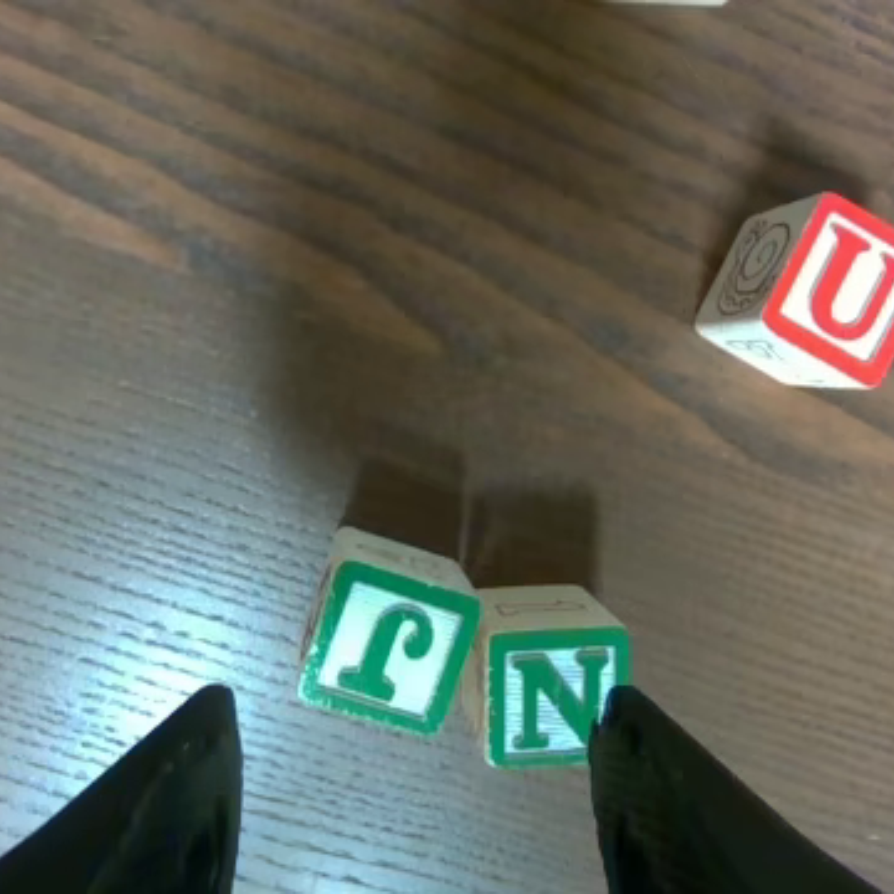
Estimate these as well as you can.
If I want the fingers aimed exactly at the block located at column 828, row 276, how do I shift them without going forward?

8.4 cm to the right and 3.3 cm up.

If I wanted my jaws lined up with the cube located at column 391, row 632, how far would I slide sideways?

0.3 cm to the left.

How far past the fingertips, in the pointing direction, is the cube located at column 391, row 632?

5.5 cm.

